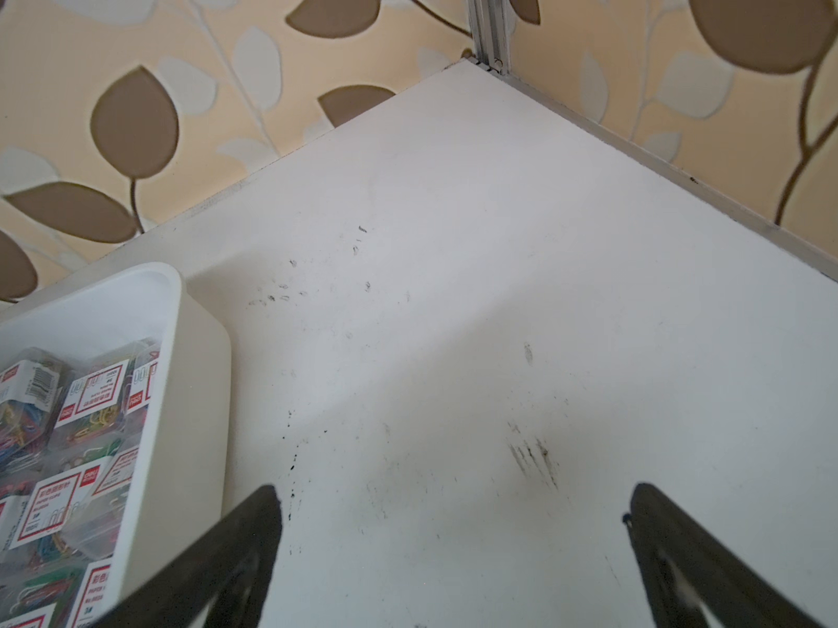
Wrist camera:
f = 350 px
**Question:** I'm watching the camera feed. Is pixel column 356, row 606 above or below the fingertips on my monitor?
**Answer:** below

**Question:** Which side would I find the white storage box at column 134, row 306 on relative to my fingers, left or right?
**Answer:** left

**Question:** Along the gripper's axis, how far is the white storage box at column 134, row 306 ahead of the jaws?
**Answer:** 7.2 in

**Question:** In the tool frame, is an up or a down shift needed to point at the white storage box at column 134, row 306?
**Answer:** down

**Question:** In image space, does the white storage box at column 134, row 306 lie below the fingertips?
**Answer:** no

